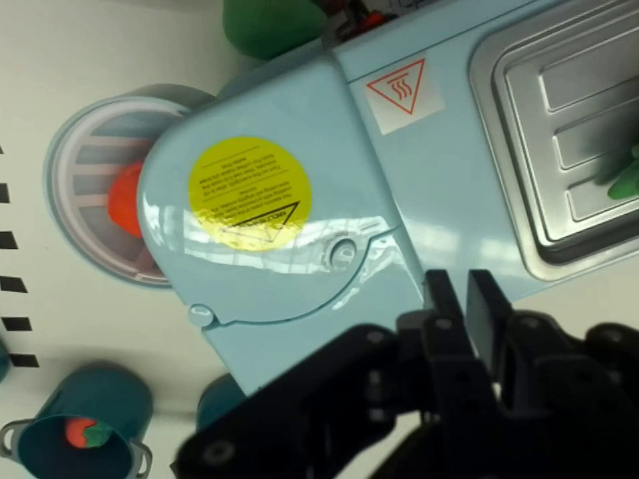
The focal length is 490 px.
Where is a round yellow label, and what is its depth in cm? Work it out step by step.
Location: (249, 187)
Edges: (187, 187), (311, 200)
Size in the image = sqrt((311 - 187)^2 + (200 - 187)^2) = 125 px
True size: about 6.4 cm
Distance = focal length * true size / size in the image = 490 * 6.4 / 125 = 25.1 cm
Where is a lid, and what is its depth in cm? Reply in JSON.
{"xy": [105, 140], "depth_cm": 27.4}
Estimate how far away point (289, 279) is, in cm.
28.3
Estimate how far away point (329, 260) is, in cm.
27.9
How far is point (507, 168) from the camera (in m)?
0.267
